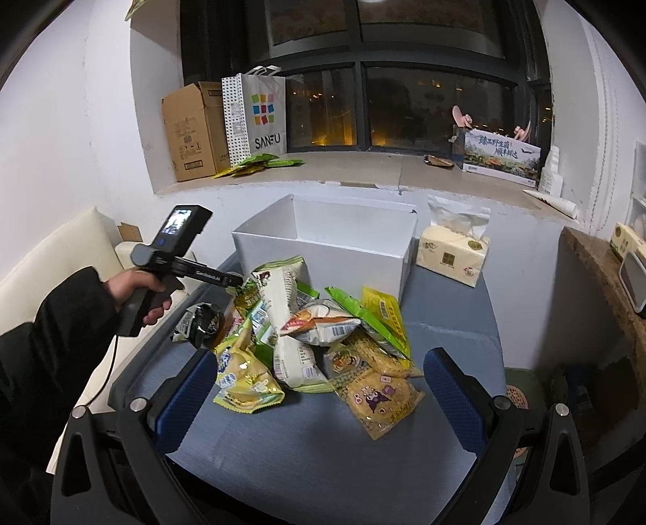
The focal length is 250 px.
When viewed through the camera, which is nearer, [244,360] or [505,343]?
[244,360]

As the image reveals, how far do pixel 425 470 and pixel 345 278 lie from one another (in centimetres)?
27.1

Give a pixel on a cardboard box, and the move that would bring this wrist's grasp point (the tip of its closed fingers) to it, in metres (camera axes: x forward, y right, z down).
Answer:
(194, 129), offset (0.581, -0.458, -0.588)

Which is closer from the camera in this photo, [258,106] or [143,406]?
[143,406]

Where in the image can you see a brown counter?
[606,282]

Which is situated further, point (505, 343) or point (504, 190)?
point (505, 343)

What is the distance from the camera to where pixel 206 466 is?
0.654ft

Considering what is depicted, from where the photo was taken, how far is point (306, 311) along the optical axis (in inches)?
9.80

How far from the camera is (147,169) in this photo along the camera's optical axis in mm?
722

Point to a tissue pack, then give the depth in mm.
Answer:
(452, 254), 399 mm

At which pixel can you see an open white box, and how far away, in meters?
(327, 246), 0.331 meters

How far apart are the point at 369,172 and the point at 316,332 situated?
0.539 meters

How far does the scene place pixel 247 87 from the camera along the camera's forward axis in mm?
693

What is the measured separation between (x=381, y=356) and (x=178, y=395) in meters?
0.222

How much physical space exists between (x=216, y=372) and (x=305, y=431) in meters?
0.189

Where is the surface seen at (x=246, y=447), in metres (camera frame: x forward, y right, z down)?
(0.223, -0.080, 0.188)

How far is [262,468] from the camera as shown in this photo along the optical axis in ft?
0.667

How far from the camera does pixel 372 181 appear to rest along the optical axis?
0.552 metres

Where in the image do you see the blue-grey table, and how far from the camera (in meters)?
(323, 456), 0.215 meters

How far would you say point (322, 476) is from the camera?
195 mm

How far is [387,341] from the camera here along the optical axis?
230mm

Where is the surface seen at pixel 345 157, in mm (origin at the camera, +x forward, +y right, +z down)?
(845, 100, -454)

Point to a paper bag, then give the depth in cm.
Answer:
(254,116), 79.4 cm
